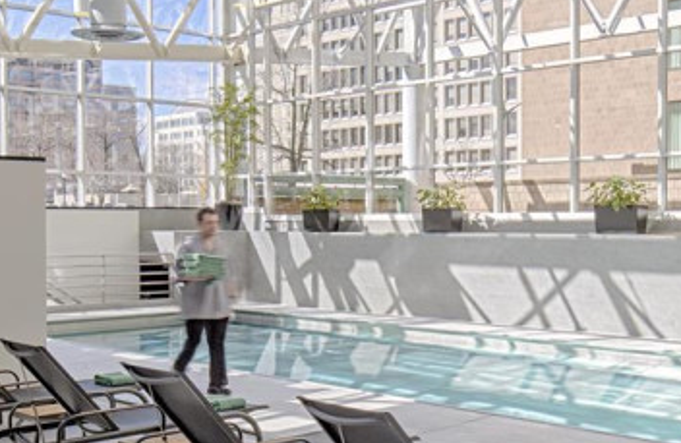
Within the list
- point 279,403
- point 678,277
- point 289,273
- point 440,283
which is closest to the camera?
point 279,403

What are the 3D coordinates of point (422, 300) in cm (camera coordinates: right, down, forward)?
(133, 128, 1636)

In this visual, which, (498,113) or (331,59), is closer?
(498,113)

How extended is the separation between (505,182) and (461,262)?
163 cm

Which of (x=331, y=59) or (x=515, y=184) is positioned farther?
(x=331, y=59)

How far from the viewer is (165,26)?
77.9 feet

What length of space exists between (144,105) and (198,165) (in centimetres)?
179

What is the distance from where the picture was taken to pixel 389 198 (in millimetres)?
18482

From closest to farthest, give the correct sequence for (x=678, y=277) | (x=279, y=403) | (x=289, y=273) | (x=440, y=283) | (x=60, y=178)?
(x=279, y=403)
(x=678, y=277)
(x=440, y=283)
(x=289, y=273)
(x=60, y=178)

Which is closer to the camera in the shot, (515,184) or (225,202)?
(515,184)

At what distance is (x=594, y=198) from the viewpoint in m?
14.3

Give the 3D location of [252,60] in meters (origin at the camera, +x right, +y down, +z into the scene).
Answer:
(-1.80, -3.36, 21.80)

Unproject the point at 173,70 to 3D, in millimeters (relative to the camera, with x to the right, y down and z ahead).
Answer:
(-3808, -3479, 24242)

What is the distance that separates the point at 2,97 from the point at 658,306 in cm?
1507

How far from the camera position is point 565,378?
10914 mm

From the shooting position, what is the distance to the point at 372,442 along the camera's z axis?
162 inches

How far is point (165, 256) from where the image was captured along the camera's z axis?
20.8 meters

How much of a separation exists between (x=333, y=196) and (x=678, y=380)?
9375 mm

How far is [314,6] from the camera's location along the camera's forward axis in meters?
20.4

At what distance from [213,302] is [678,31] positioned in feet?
27.8

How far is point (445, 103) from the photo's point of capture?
17.7m

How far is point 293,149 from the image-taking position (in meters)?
20.9

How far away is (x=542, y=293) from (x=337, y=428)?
35.3 feet
